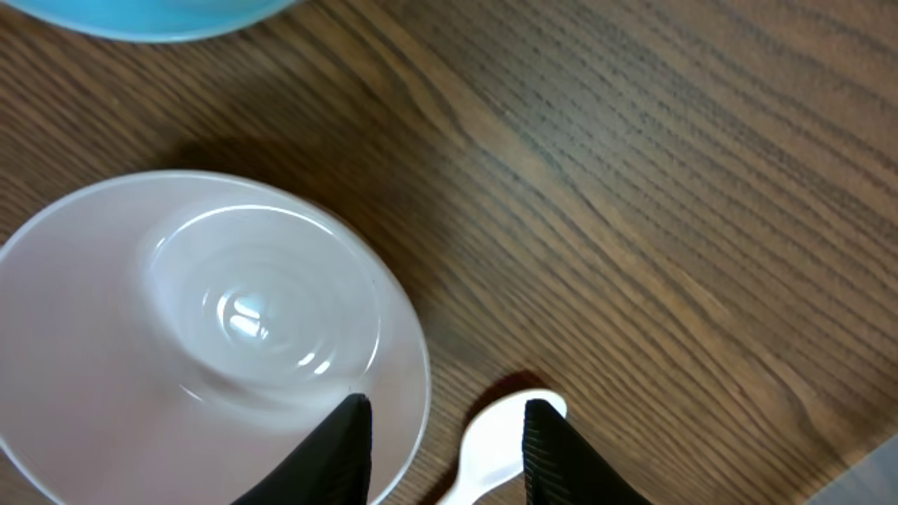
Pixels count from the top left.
Quick one: lateral offset from the jaws to the white bowl located at (155,415)? Use inches. Answer: 4.1 left
How distant is the white spoon located at (491,460) from the gripper fingertips? Use inches. Answer: 4.0
Please report the up or down distance, in the wrist camera image, between the gripper's pointing line and the white bowl located at (155,415). Use inches. Answer: 2.0 down
Tell me the along-axis distance from the gripper's tips to the white bowl located at (155,415). Use inches. Answer: 1.9
